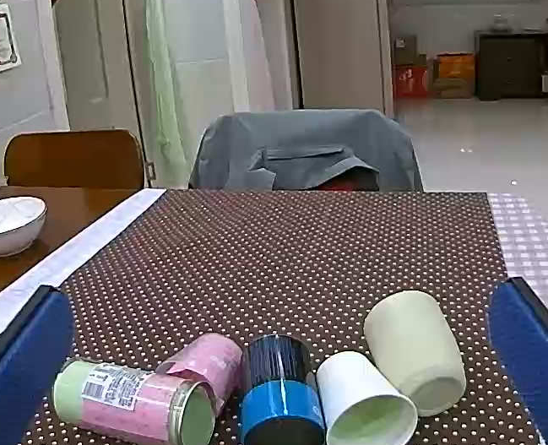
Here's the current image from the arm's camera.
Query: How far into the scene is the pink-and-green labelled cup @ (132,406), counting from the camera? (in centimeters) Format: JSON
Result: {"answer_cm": 39.6}
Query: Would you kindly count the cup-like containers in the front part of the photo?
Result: There are five cup-like containers.
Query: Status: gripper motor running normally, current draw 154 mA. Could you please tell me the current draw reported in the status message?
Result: 154 mA
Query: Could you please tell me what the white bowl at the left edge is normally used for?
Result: It is normally used for holding or serving food.
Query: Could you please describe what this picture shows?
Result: Several cup-like containers lie near the front edge of a table covered with a dark dotted cloth, with chairs and a room behind it and blue gripper fingers at the sides.
